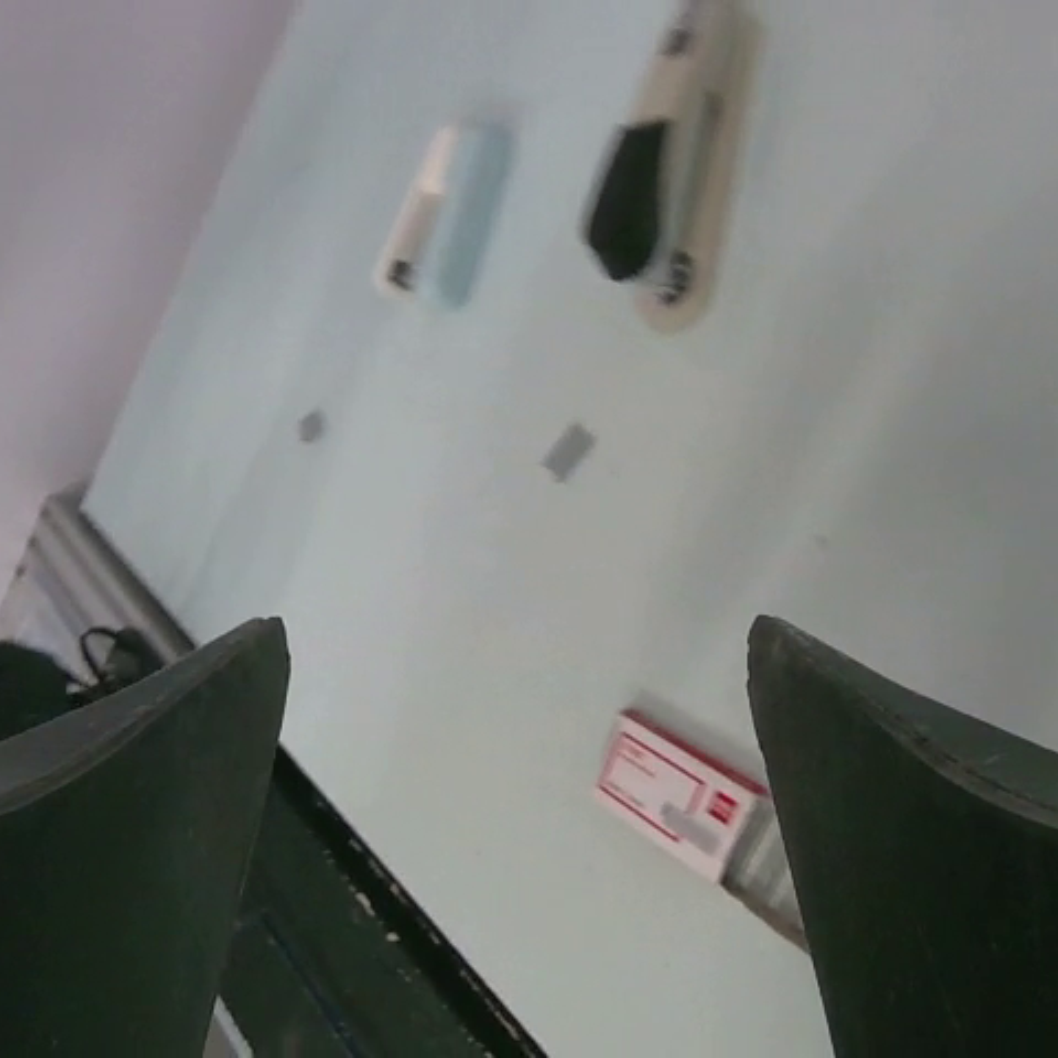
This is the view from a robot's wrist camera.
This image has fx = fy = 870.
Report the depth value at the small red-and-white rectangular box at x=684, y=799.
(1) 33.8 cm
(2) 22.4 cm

1

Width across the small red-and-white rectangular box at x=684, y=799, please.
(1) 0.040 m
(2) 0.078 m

1

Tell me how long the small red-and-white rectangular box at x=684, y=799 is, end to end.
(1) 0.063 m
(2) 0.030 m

1

